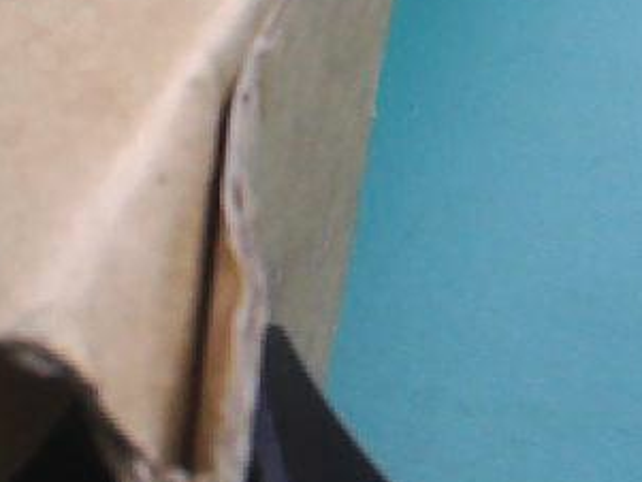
Q: For this image, determine the depth of the spot at pixel x=103, y=463.
A: 8.7 centimetres
Q: From the camera's point of view, is the spot at pixel x=500, y=359 or the spot at pixel x=291, y=408 farther away?
A: The spot at pixel x=500, y=359
Q: Tell me the distance between the spot at pixel x=617, y=338 and the spot at pixel x=103, y=463.
A: 22.3 centimetres
Q: Okay, the spot at pixel x=480, y=214 versus the spot at pixel x=399, y=448: which one's closer to the camera?
A: The spot at pixel x=399, y=448
Q: Can you measure the spot at pixel x=291, y=408 to the spot at pixel x=538, y=399?
A: 18.8 centimetres
